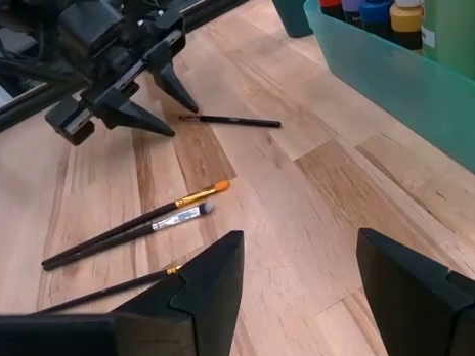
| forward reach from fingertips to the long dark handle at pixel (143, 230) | 13.9 cm |
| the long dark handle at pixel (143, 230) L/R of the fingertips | left |
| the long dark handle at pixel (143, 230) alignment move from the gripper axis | left by 11.6 cm, down by 7.2 cm |
